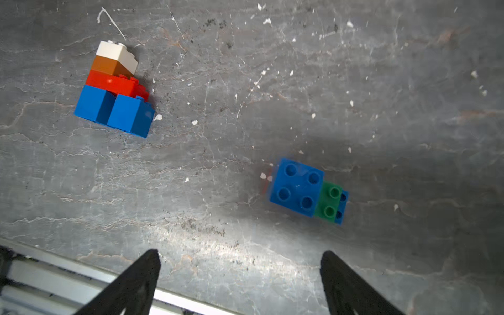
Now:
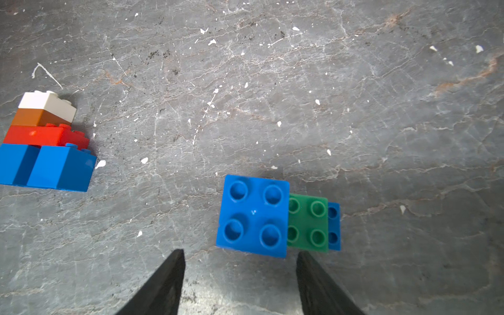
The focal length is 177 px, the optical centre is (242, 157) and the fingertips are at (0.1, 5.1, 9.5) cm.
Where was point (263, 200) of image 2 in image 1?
[306, 179]
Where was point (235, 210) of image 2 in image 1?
[287, 182]
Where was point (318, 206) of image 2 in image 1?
[335, 191]
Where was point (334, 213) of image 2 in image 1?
[343, 198]
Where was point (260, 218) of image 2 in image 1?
[302, 190]
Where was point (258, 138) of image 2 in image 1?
[293, 124]
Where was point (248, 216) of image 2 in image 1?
[293, 187]
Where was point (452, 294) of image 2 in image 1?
[411, 272]
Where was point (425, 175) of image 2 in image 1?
[423, 185]
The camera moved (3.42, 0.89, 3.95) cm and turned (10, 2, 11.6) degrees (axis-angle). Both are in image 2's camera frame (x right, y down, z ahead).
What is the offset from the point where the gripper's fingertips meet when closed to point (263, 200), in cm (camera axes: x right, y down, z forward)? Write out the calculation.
Match in image 1: (306, 179)
Lens distortion: small
Corrected for the turn = (306, 179) rotated by (-10, -2, -11.6) degrees = (307, 197)
Disparity in x = 307 - 263 = 44 px
Pixels from centre = 307 - 242 = 65 px
Depth = (focal length * move right - pixels from centre * move ahead) / disparity = (177 * 3.42 - 65 * 3.95) / 44 = (605.34 - 256.75) / 44 = 348.59 / 44 = 7.9 cm
Right of the camera = (x - centre x) * depth / focal length = (263 - 242) * 7.9 / 177 = 0.9 cm
Down from the camera = (y - centre y) * depth / focal length = (200 - 157) * 7.9 / 177 = 1.9 cm
From the fingertips = (right, down, depth) - fingertips = (0.9, 1.9, 7.9) - (0.1, 5.1, 9.5) = (0.8, -3.2, -1.6) cm
Between the fingers? no
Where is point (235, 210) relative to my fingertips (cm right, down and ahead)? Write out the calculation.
Match in image 1: (287, 182)
Lens distortion: small
Corrected for the turn = (287, 182) rotated by (-10, -2, -11.6) degrees = (289, 205)
Disparity in x = 289 - 235 = 54 px
Pixels from centre = 289 - 242 = 47 px
Depth = (focal length * move right - pixels from centre * move ahead) / disparity = (177 * 3.42 - 47 * 3.95) / 54 = (605.34 - 185.65) / 54 = 419.69 / 54 = 7.8 cm
Right of the camera ≈ -0.3 cm
Down from the camera ≈ 2.1 cm
From the fingertips = (right, down, depth) - fingertips = (-0.3, 2.1, 7.8) - (0.1, 5.1, 9.5) = (-0.4, -3.0, -1.7) cm
Between the fingers? no
